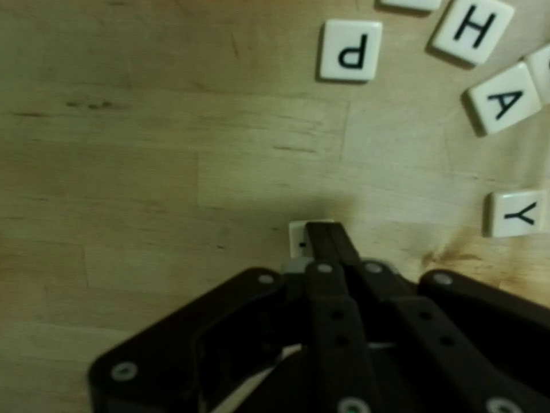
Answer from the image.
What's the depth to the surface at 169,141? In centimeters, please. 16.2 cm.
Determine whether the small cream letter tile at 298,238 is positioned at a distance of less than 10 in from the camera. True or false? True.
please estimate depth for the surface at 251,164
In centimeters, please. 16.6 cm.
